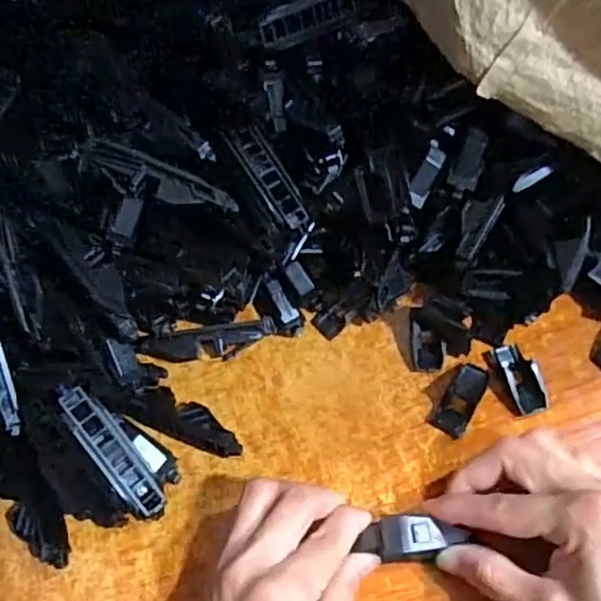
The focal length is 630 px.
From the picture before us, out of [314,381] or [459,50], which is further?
[314,381]

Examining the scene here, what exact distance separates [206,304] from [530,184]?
0.619ft

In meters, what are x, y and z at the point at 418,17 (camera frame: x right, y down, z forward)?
(0.062, -0.150, 0.331)

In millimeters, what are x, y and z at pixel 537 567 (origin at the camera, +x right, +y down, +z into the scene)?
(102, 115, 269)

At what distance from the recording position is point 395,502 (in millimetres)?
322

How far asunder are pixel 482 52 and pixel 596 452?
0.701ft

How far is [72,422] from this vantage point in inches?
12.33

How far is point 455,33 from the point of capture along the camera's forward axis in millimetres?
316

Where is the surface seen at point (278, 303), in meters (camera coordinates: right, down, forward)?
(-0.013, 0.002, 0.372)

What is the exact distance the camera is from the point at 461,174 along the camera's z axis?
34.2 cm

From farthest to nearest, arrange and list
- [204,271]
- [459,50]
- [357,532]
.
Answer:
[204,271], [459,50], [357,532]

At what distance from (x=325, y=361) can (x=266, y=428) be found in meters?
0.05

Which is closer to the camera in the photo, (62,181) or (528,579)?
(528,579)

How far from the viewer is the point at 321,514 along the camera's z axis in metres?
0.29

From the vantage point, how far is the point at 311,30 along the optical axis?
32.7 centimetres

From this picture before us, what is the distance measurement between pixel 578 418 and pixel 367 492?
121 mm

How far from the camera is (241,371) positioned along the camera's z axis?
1.202 feet

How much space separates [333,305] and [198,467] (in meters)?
0.12

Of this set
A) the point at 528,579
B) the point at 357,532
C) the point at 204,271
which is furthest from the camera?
the point at 204,271

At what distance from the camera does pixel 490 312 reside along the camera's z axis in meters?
0.36

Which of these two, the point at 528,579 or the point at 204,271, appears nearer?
the point at 528,579

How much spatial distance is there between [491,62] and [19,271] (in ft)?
0.87

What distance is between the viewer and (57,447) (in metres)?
0.33
